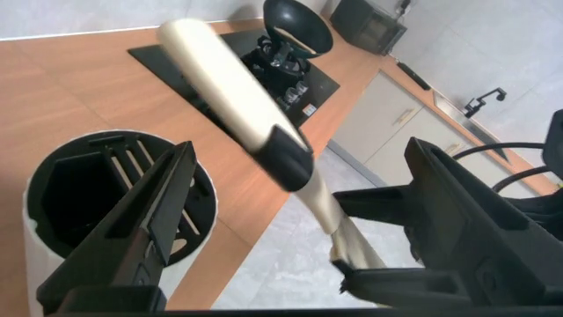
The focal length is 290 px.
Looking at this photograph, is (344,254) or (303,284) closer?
(344,254)

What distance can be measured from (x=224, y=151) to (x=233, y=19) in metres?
0.69

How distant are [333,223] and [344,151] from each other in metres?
2.19

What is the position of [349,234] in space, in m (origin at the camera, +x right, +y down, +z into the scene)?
(0.037, 0.038, 0.149)

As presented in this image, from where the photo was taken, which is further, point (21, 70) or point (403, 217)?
point (21, 70)

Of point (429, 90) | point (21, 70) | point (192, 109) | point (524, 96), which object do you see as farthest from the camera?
point (429, 90)

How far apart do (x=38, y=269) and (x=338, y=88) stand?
113.2cm

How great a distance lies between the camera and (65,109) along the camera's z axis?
1.535 ft

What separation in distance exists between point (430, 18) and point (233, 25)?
146.3 centimetres

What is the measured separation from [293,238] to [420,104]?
4.072 ft

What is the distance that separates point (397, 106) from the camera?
197.1 centimetres

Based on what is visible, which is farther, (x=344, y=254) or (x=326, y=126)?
(x=326, y=126)

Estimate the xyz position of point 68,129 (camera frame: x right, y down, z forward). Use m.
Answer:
(-0.333, -0.053, 0.446)

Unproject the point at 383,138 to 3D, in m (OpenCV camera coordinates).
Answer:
(0.775, -0.181, 2.104)

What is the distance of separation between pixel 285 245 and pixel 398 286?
147.0 cm

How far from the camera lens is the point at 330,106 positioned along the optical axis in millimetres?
1026

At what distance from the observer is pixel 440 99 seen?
6.694ft

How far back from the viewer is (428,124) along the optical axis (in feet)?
6.39

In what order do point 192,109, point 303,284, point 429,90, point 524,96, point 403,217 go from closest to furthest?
point 403,217
point 192,109
point 303,284
point 524,96
point 429,90

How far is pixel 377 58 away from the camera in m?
1.91

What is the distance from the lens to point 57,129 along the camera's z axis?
1.438 ft

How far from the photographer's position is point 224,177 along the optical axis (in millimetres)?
551

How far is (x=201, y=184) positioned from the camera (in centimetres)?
26.9
